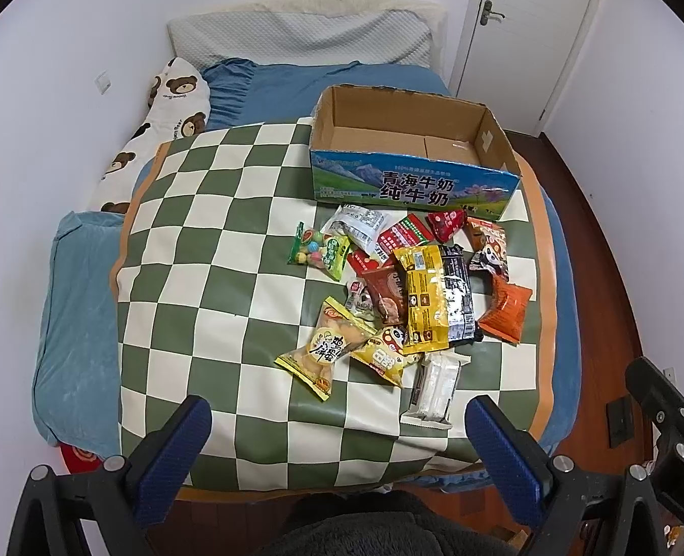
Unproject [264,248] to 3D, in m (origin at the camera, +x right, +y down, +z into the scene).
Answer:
(-0.126, -0.050, 0.503)

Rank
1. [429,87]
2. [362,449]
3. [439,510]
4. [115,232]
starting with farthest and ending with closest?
[429,87] → [439,510] → [115,232] → [362,449]

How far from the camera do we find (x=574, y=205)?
64.80 inches

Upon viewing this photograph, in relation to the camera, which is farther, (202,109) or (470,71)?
(470,71)

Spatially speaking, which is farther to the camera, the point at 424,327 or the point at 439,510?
the point at 439,510

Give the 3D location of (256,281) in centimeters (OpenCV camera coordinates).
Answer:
(-13.6, 0.4, 48.5)

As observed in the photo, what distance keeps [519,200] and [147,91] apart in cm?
153.7

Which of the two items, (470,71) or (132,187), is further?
(470,71)

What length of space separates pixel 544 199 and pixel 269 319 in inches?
25.16

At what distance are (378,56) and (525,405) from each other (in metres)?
1.72

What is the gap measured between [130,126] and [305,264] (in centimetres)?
116.3

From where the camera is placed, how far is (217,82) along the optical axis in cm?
127.1

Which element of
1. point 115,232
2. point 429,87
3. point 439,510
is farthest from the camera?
point 429,87

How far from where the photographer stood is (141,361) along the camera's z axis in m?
0.42

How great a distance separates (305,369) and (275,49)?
1.64 meters

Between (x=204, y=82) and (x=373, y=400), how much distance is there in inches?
60.64

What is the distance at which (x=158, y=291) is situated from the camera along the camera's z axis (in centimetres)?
46.6

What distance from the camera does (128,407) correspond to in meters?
0.40

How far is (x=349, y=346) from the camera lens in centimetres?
45.3

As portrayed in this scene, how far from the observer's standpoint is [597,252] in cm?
147.8

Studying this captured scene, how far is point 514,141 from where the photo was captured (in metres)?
1.90

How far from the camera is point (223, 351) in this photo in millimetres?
439

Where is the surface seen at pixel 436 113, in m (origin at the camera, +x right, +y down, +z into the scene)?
(0.190, -0.335, 0.547)
